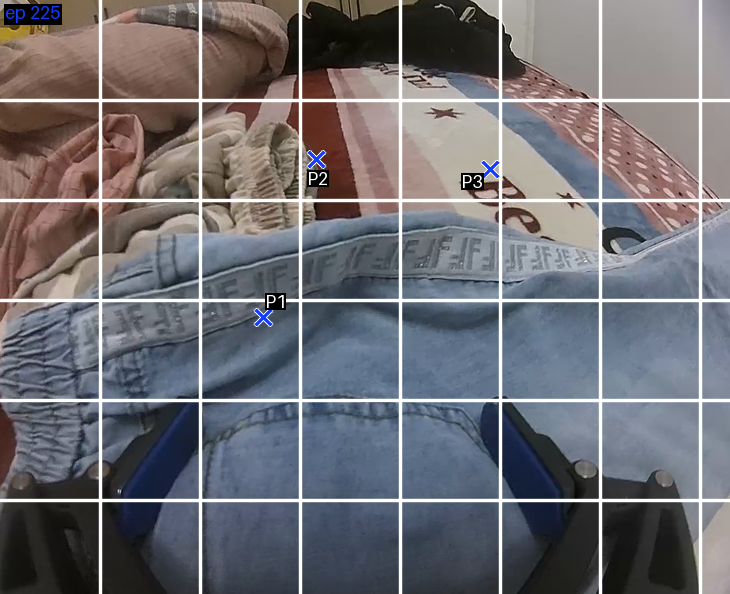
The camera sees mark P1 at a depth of 12.3 cm.
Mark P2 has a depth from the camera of 31.9 cm.
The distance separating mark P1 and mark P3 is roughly 26.4 cm.
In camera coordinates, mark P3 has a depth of 28.7 cm.
